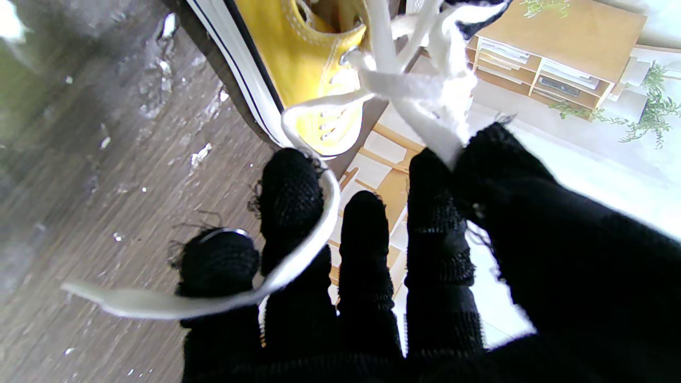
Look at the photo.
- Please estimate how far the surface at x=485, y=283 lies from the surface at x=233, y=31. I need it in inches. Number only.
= 17.4
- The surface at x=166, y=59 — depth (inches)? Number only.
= 5.2
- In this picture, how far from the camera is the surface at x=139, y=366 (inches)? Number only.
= 9.6
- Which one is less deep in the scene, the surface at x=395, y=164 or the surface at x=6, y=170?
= surface at x=6, y=170
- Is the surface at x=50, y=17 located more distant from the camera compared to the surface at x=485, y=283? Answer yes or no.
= no
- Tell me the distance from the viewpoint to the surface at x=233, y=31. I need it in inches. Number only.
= 4.9
